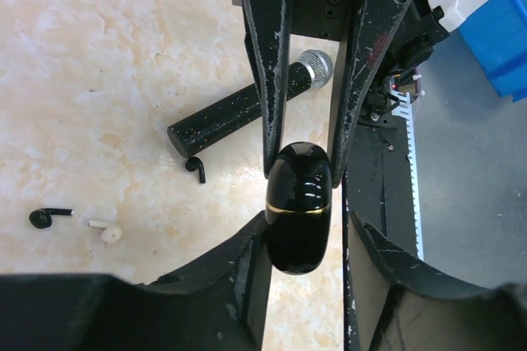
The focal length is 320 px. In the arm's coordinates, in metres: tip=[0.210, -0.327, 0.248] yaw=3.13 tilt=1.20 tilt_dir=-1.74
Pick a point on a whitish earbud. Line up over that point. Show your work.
Whitish earbud: at (112, 232)
Spot straight below the gripper: (227, 254)
Offset right in the picture ≈ -0.112 m
Offset up in the picture ≈ 0.015 m
Picture right, in the arm's axes = (cos(yaw), sin(yaw)) = (cos(3.13), sin(3.13)) = (-1.000, 0.012)
Picture up, in the arm's axes = (-sin(yaw), cos(yaw)) = (-0.012, -1.000)
Move = offset right * picture right + offset up * picture up = -0.112 * (-1.000, 0.012) + 0.015 * (-0.012, -1.000) = (0.112, -0.016) m
New position = tip + move = (0.210, -0.327) + (0.112, -0.016) = (0.322, -0.343) m
Distance to move = sqrt(0.112^2 + (-0.016)^2) = 0.113 m
Already lined up (within 0.02 m)? 0.113 >= 0.02, so no
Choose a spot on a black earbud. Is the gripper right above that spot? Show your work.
Black earbud: at (193, 163)
Spot straight below the gripper: (227, 254)
Offset right in the picture ≈ -0.047 m
Offset up in the picture ≈ 0.095 m
Picture right, in the arm's axes = (cos(yaw), sin(yaw)) = (cos(3.13), sin(3.13)) = (-1.000, 0.012)
Picture up, in the arm's axes = (-sin(yaw), cos(yaw)) = (-0.012, -1.000)
Move = offset right * picture right + offset up * picture up = -0.047 * (-1.000, 0.012) + 0.095 * (-0.012, -1.000) = (0.046, -0.096) m
New position = tip + move = (0.210, -0.327) + (0.046, -0.096) = (0.256, -0.423) m
Distance to move = sqrt(0.046^2 + (-0.096)^2) = 0.106 m
Lined up (within 0.02 m)? 0.106 >= 0.02, so no
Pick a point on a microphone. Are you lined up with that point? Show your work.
Microphone: at (219, 119)
Spot straight below the gripper: (227, 254)
Offset right in the picture ≈ -0.027 m
Offset up in the picture ≈ 0.142 m
Picture right, in the arm's axes = (cos(yaw), sin(yaw)) = (cos(3.13), sin(3.13)) = (-1.000, 0.012)
Picture up, in the arm's axes = (-sin(yaw), cos(yaw)) = (-0.012, -1.000)
Move = offset right * picture right + offset up * picture up = -0.027 * (-1.000, 0.012) + 0.142 * (-0.012, -1.000) = (0.025, -0.142) m
New position = tip + move = (0.210, -0.327) + (0.025, -0.142) = (0.235, -0.469) m
Distance to move = sqrt(0.025^2 + (-0.142)^2) = 0.144 m
Lined up (within 0.02 m)? 0.144 >= 0.02, so no
